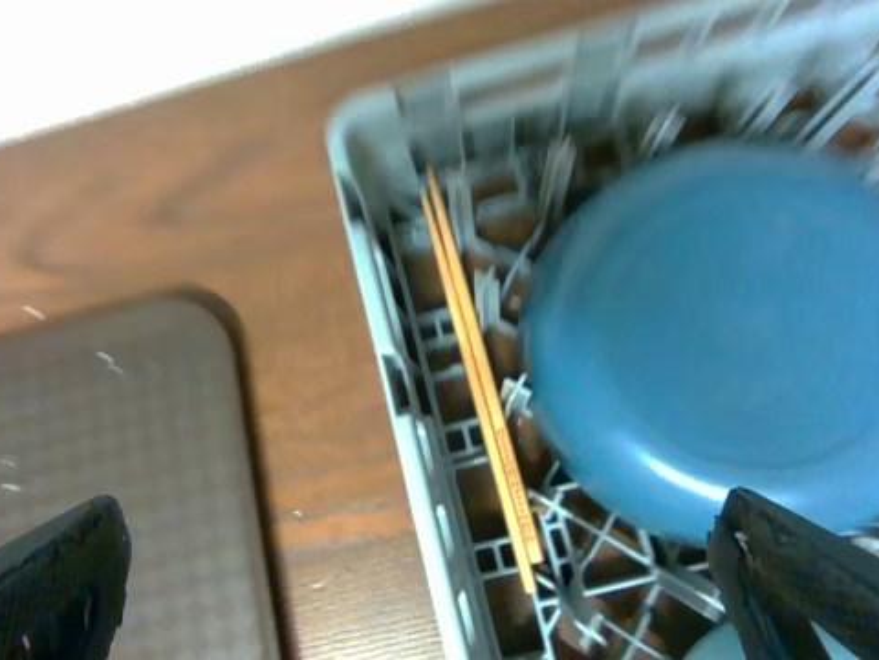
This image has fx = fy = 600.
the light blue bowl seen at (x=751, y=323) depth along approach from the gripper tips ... 16 cm
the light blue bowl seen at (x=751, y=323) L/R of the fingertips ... Right
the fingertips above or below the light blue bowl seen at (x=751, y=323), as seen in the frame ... Below
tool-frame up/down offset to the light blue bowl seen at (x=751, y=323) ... Down: 3 cm
